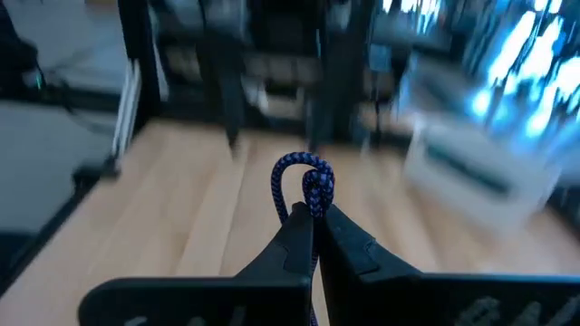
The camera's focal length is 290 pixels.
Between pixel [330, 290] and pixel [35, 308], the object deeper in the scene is pixel [35, 308].
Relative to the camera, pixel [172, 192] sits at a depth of 41.2 cm.
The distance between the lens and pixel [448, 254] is 38.8 cm.
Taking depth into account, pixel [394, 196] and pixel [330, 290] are 42.1 cm apart.
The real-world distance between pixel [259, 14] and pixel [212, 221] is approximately 26.1 cm.
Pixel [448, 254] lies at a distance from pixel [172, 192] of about 38.7 cm.
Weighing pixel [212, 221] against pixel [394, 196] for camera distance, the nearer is pixel [212, 221].
